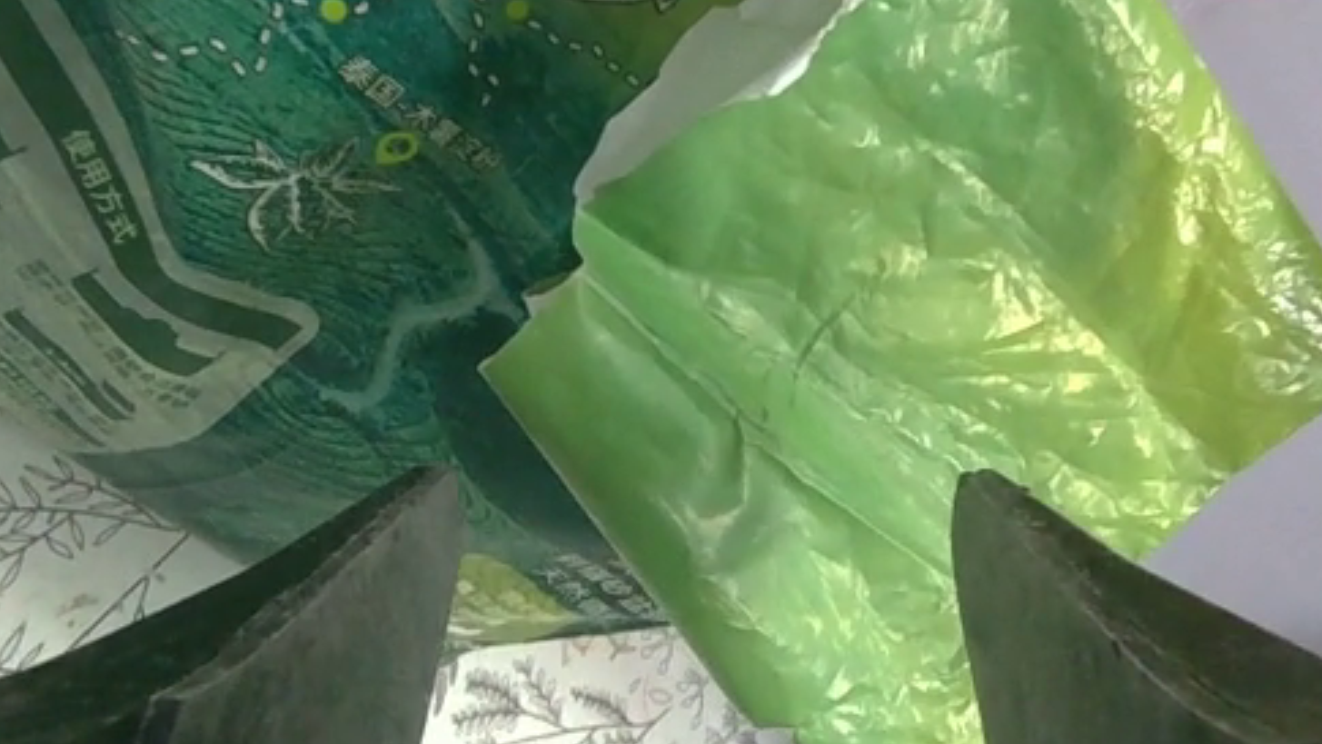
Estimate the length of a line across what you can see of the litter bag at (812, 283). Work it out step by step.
True size ~ 9.5 cm
Endpoints: (561, 474), (1165, 17)
Size in the image = sqrt((1165 - 561)**2 + (474 - 17)**2) = 757 px
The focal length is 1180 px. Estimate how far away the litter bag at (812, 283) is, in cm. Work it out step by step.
Depth = focal length * true size / size in the image = 1180 * 9.5 / 757 = 14.8 cm
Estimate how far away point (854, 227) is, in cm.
15.0
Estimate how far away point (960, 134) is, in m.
0.148
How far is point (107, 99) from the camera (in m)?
0.139
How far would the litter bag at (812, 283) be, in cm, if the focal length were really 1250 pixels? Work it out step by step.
Depth = focal length * true size / size in the image = 1250 * 9.5 / 757 = 15.7 cm
